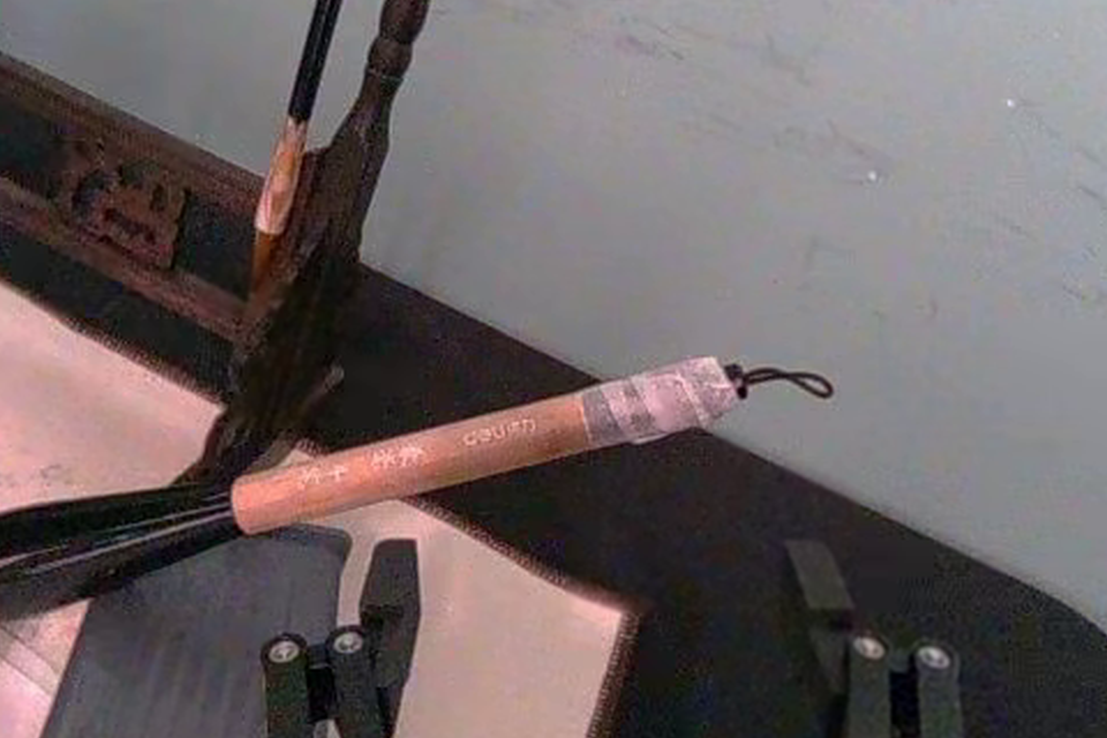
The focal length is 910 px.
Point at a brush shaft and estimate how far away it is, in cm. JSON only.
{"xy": [686, 395], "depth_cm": 19.8}
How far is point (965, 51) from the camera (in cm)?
38.5
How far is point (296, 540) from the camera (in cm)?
25.0
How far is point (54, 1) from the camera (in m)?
0.499
